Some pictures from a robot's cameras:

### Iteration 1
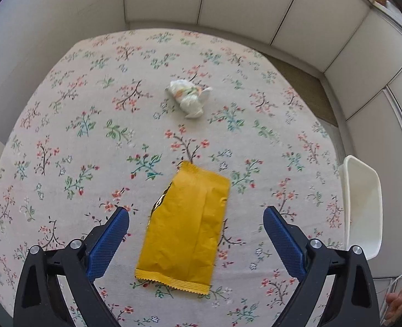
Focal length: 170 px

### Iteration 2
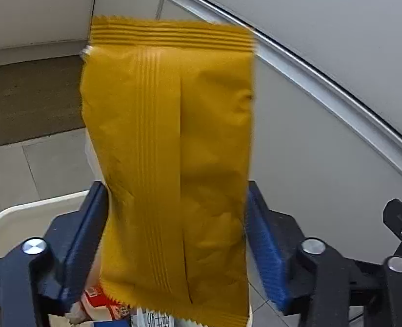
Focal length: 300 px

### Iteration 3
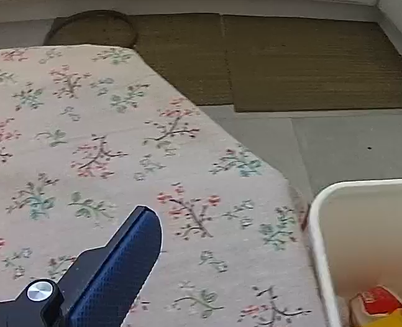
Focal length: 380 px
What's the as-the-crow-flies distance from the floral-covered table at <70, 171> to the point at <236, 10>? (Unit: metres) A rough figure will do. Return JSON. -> {"value_m": 0.80}
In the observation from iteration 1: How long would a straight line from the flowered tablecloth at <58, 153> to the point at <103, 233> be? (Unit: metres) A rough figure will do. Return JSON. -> {"value_m": 0.17}
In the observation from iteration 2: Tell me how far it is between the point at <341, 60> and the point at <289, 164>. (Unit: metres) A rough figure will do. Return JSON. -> {"value_m": 0.19}
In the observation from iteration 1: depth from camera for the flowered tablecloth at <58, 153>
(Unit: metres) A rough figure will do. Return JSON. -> {"value_m": 0.16}
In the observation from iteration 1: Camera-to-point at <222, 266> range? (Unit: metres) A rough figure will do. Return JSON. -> {"value_m": 0.16}
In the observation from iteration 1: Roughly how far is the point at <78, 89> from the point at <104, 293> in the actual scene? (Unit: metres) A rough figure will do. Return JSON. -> {"value_m": 0.29}
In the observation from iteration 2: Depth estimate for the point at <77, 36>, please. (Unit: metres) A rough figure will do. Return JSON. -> {"value_m": 0.91}
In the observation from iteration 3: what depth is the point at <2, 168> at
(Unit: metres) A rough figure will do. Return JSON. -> {"value_m": 0.34}
